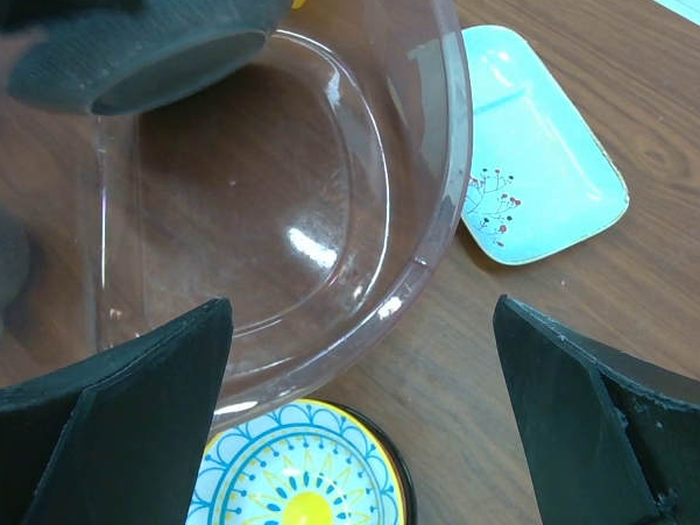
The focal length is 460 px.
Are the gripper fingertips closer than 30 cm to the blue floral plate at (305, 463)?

yes

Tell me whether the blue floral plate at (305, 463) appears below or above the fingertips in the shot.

below

